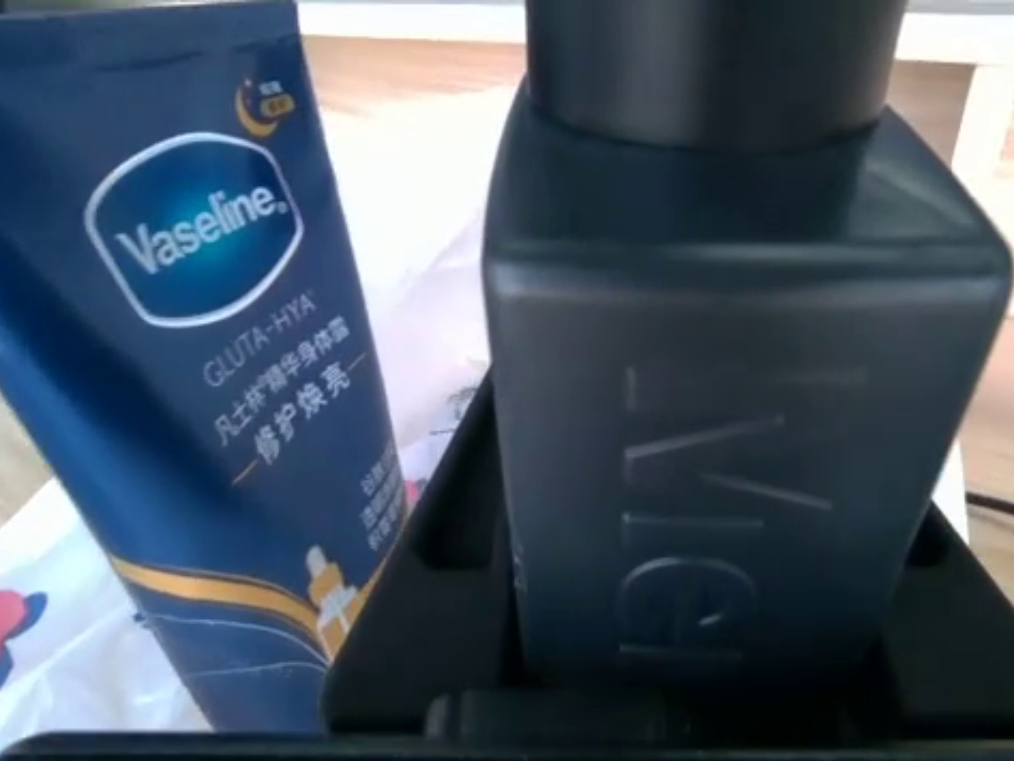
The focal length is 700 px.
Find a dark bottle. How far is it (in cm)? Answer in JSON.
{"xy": [749, 266], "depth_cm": 4.8}
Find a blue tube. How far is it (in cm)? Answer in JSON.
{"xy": [140, 266], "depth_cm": 10.9}
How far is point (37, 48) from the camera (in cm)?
9.3
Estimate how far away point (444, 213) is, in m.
0.258
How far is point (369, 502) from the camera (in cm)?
16.0
